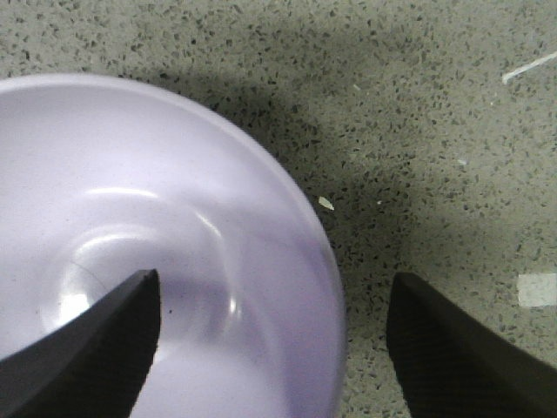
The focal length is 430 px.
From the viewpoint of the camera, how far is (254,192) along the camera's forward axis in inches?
5.09

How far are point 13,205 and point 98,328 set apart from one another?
7.6 cm

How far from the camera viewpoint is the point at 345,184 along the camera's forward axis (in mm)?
176

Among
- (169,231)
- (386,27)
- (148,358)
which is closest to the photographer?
(148,358)

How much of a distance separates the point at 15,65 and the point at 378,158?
141 millimetres

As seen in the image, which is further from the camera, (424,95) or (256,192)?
(424,95)

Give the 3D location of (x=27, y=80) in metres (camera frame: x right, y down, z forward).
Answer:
(-0.060, -0.028, 0.105)

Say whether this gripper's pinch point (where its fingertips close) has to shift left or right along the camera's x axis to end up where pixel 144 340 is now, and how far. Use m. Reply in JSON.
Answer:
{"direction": "left", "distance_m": 0.032}

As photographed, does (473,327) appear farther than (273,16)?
No

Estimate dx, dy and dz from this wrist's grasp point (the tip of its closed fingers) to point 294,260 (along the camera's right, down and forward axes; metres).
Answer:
(0.005, -0.011, 0.007)

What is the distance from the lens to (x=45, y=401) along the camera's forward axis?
62 millimetres

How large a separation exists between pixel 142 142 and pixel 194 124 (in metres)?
0.025

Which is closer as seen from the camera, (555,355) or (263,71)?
(263,71)

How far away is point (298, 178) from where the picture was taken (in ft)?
0.570

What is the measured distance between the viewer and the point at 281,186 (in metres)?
0.118

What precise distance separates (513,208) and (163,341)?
6.08 inches

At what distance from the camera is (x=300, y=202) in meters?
0.116

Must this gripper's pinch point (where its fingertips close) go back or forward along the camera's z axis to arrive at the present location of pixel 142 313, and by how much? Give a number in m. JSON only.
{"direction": "back", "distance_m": 0.018}

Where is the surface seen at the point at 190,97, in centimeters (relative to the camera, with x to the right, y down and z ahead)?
(-3.4, -3.8, 16.6)

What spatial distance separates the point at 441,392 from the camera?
0.295 feet

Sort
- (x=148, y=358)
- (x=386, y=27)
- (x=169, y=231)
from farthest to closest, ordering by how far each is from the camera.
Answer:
(x=386, y=27)
(x=169, y=231)
(x=148, y=358)

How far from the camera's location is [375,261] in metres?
0.179

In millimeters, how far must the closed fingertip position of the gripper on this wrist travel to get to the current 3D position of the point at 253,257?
27

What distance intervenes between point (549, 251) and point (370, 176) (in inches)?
3.50

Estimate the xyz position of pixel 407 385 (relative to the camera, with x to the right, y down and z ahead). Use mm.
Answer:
(32, 47, 108)

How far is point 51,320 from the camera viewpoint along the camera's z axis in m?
0.148
